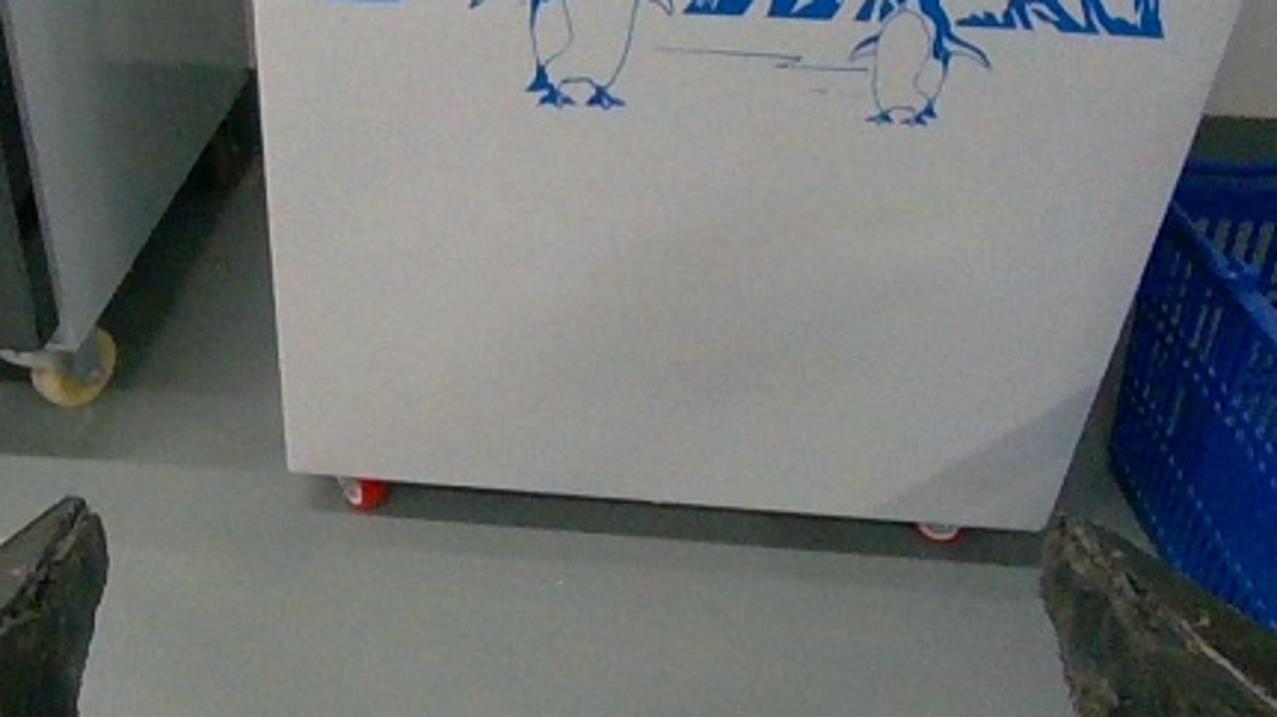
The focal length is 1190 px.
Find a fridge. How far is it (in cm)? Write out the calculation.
Position in the image: (765, 51)
Edges: (256, 53), (1222, 53)
Size in pixels = 1222 - 256 = 966 px
True size ≈ 49.5 cm
Distance from the camera = focal length · true size / size in pixels = 1190 · 49.5 / 966 = 61.0 cm
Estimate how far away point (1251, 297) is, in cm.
69.8
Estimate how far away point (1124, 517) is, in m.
0.824
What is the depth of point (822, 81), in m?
0.616
